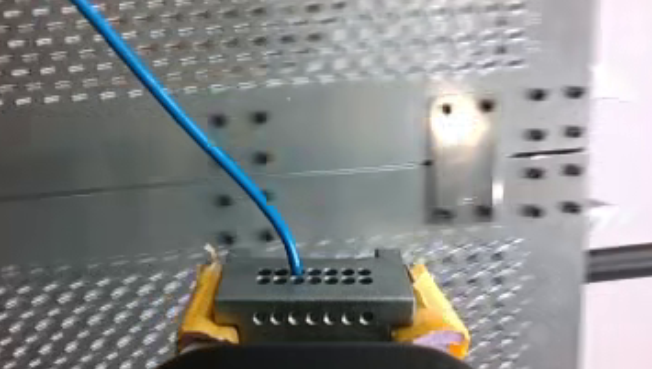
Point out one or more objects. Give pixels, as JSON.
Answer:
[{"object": "blue cable", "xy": [188, 125]}, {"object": "grey multi-hole connector", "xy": [314, 305]}]

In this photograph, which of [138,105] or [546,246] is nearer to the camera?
[138,105]

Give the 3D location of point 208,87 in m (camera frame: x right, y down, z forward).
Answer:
(-0.086, -0.071, 0.406)

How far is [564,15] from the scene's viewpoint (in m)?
0.42

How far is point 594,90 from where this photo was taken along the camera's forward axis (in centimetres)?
45.4

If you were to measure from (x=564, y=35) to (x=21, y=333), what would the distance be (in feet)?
1.55

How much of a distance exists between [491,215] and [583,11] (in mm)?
165

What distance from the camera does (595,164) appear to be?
466 mm

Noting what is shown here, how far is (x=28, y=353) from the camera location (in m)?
0.42

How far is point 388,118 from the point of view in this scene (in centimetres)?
42.2

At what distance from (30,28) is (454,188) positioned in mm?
331

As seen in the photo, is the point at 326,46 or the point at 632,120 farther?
the point at 632,120

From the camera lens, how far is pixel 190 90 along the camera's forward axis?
1.334 feet

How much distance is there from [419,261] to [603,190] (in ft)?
0.56

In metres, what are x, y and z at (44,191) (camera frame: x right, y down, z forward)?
(-0.209, 0.005, 0.405)

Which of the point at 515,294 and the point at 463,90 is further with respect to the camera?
the point at 515,294

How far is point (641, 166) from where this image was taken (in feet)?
1.55

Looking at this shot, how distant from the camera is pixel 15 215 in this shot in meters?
0.41
